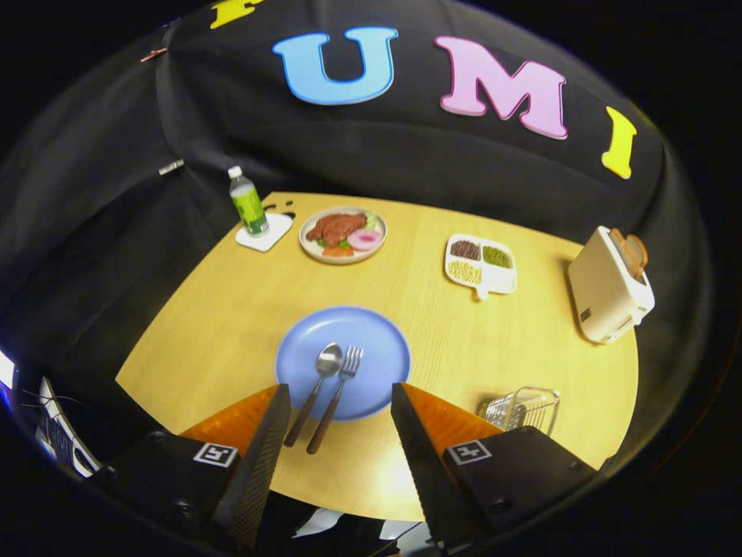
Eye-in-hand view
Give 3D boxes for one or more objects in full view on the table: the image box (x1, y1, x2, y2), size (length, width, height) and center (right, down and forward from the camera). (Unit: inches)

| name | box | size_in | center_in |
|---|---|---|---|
| white divided tray | [444, 234, 517, 300] | [6.4, 5.4, 0.6] | [9.1, -0.5, 19.8] |

